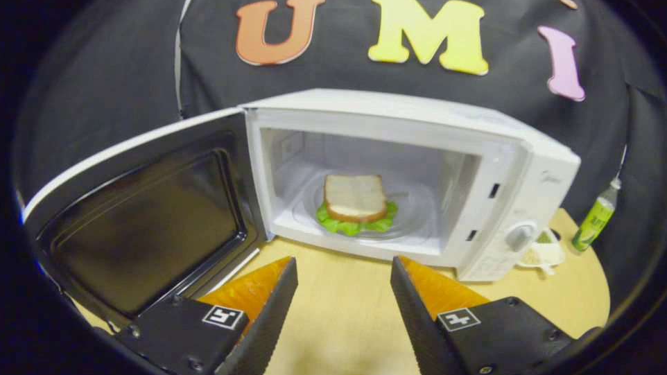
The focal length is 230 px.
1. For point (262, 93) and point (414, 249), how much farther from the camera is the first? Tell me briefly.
I'd say 25.8 cm.
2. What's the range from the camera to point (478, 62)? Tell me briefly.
The depth is 43.0 cm.
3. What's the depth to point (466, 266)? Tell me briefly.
Around 26.2 cm.
